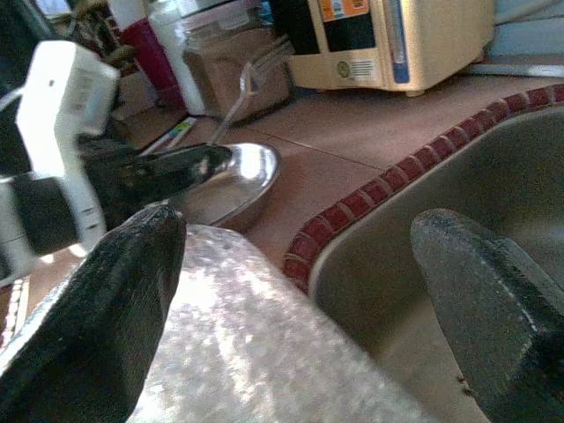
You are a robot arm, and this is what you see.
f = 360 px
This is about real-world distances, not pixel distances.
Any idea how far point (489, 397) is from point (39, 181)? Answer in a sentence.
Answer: The segment joining point (489, 397) and point (39, 181) has a length of 216 millimeters.
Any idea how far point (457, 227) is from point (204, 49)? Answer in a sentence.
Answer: The segment joining point (457, 227) and point (204, 49) has a length of 431 millimeters.
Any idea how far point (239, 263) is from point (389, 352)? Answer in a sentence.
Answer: The segment joining point (239, 263) and point (389, 352) has a length of 201 millimeters.
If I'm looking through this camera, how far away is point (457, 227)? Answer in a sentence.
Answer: Point (457, 227) lies at roughly 81 millimeters from the camera.
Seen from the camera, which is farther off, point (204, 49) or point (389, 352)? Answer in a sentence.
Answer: Of the pair point (204, 49) and point (389, 352), the one farther out is point (204, 49).
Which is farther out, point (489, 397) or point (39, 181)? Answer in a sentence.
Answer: Between point (489, 397) and point (39, 181), the greater distance from the camera belongs to point (39, 181).
